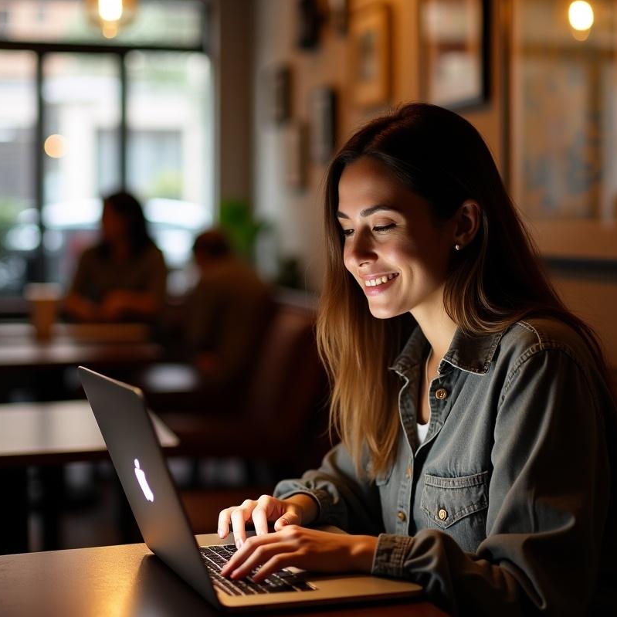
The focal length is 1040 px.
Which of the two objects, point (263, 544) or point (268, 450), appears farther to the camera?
point (268, 450)

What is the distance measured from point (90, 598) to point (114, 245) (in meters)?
3.94

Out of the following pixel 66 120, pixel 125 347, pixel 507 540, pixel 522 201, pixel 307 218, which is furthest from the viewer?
pixel 66 120

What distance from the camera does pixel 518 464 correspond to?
1386 mm

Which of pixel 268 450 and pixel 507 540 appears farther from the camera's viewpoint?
pixel 268 450

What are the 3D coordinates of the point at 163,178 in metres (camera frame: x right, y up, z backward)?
(-1.01, 0.90, -7.26)

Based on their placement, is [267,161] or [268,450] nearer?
[268,450]

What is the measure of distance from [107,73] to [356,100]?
9.24ft

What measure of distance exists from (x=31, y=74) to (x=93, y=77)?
0.40 metres

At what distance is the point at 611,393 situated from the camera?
1.49 m

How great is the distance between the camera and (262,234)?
685 cm

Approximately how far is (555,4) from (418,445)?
1.68 meters

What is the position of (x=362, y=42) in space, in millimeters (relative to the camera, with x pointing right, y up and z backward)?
(246, 1213, -4726)

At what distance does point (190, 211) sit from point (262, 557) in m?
6.11

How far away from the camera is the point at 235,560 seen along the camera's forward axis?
1.38 metres

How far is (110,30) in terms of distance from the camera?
4.64m

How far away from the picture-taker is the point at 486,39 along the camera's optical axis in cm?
340

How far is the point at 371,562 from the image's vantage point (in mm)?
1376

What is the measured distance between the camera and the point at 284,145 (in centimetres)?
628

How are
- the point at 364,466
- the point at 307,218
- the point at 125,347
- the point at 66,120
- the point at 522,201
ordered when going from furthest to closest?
1. the point at 66,120
2. the point at 307,218
3. the point at 125,347
4. the point at 522,201
5. the point at 364,466

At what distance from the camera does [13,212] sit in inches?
276

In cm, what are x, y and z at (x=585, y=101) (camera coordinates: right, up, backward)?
(74, 55, -277)

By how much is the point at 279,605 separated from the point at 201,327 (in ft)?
11.6
